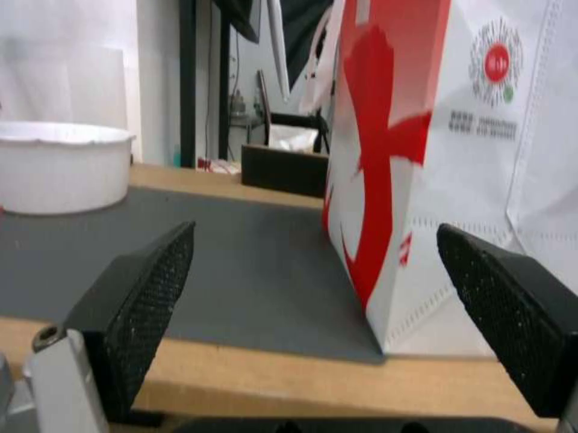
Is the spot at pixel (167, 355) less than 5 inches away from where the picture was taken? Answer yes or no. no
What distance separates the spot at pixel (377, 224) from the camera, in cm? 25.5 centimeters
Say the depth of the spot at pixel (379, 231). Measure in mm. 250 millimeters
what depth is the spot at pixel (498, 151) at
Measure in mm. 204 millimeters
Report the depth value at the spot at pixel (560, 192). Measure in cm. 21.3 centimeters
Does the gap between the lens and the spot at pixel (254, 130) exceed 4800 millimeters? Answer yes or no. no
